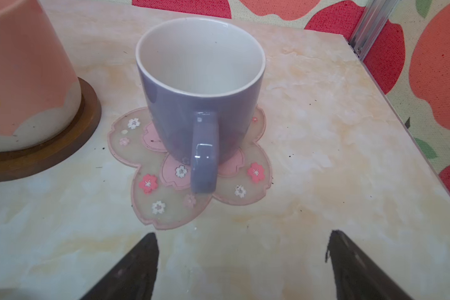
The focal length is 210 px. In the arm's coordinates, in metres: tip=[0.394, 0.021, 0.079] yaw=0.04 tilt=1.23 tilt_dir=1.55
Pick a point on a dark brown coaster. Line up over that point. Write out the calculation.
Dark brown coaster: at (56, 149)
Going straight down, the gripper lands at: (227, 276)
Error right in the picture ≈ -0.142 m
Error up in the picture ≈ 0.073 m
Picture right, in the arm's axes = (cos(yaw), sin(yaw)) = (cos(0.04), sin(0.04)) = (0.999, 0.040)
Picture up, in the arm's axes = (-sin(yaw), cos(yaw)) = (-0.040, 0.999)
Move = error right · picture right + error up · picture up = -0.142 · (0.999, 0.040) + 0.073 · (-0.040, 0.999) = (-0.145, 0.067) m
Target = tip + move = (0.394, 0.021) + (-0.145, 0.067) = (0.249, 0.088) m
Length of the move = √((-0.145)² + 0.067²) = 0.160 m
Lined up already (within 0.02 m)? 0.160 ≥ 0.02, so no
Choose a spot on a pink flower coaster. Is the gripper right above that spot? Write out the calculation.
Pink flower coaster: at (166, 205)
Going straight down, the gripper lands at: (227, 276)
Error right in the picture ≈ -0.050 m
Error up in the picture ≈ 0.042 m
Picture right, in the arm's axes = (cos(yaw), sin(yaw)) = (cos(0.04), sin(0.04)) = (0.999, 0.040)
Picture up, in the arm's axes = (-sin(yaw), cos(yaw)) = (-0.040, 0.999)
Move = error right · picture right + error up · picture up = -0.050 · (0.999, 0.040) + 0.042 · (-0.040, 0.999) = (-0.052, 0.040) m
Target = tip + move = (0.394, 0.021) + (-0.052, 0.040) = (0.342, 0.061) m
Length of the move = √((-0.052)² + 0.040²) = 0.066 m
Lined up (within 0.02 m)? 0.066 ≥ 0.02, so no
